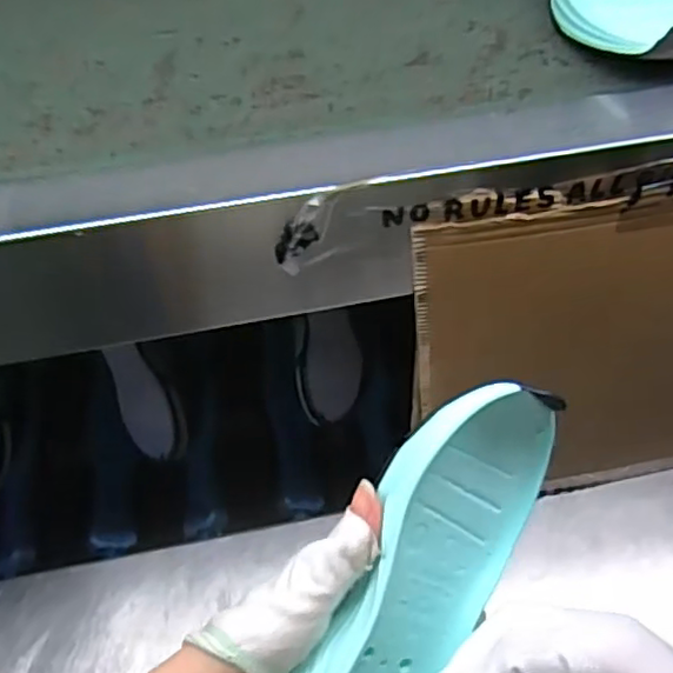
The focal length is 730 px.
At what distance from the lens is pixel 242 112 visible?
399 millimetres

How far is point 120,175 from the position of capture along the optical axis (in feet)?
1.222

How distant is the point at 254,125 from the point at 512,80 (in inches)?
5.53

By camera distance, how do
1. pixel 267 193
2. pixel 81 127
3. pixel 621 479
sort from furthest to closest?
pixel 621 479
pixel 81 127
pixel 267 193

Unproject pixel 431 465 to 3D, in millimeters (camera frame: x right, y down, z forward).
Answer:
(44, 59, 328)

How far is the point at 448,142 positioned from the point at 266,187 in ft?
0.310

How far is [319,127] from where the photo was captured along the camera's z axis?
38.8 centimetres

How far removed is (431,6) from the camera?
0.438 metres

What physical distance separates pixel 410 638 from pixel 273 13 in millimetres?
356

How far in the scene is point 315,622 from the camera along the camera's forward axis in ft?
1.060

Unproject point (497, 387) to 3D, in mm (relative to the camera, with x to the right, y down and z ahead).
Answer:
(73, 23, 326)

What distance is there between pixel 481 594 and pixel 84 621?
433mm

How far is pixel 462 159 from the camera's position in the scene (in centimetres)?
36.3

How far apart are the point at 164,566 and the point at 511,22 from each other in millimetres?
529

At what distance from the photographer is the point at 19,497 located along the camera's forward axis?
785mm

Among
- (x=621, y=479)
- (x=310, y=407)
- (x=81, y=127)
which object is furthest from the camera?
(x=310, y=407)

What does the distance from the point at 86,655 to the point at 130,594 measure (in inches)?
2.27

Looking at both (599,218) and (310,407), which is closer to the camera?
(599,218)

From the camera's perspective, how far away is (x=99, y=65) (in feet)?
1.413

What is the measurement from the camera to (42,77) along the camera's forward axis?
427 millimetres

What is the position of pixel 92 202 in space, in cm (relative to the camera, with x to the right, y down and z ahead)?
(-11.3, -6.2, 36.0)

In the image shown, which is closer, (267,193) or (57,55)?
(267,193)

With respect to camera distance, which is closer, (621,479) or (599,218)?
(599,218)
